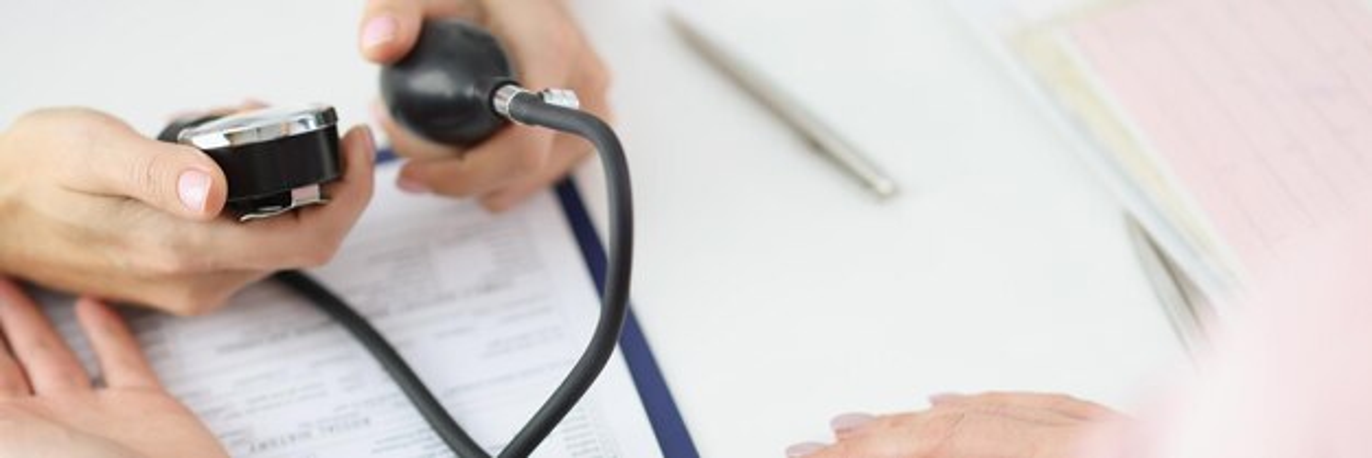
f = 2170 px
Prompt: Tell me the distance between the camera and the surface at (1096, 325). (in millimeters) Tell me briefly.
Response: I'd estimate 856 mm.

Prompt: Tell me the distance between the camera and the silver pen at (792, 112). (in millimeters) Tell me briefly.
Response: I'd estimate 931 mm.

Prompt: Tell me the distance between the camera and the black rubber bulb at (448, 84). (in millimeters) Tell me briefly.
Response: I'd estimate 805 mm.

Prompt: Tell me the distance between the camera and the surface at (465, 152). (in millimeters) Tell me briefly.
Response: I'd estimate 856 mm.

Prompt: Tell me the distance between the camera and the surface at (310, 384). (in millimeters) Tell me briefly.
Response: I'd estimate 826 mm.

